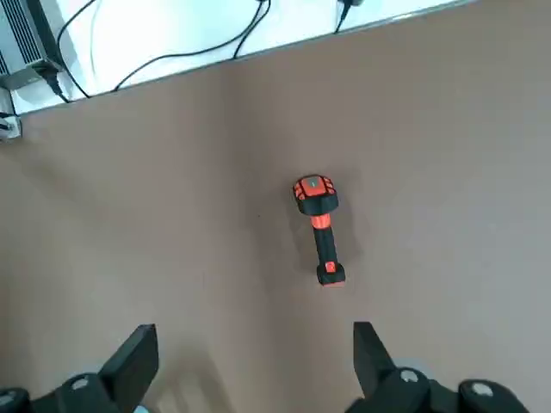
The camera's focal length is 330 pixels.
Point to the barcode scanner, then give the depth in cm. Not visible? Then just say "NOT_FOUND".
(326,242), 57cm
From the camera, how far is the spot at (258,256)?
64cm.
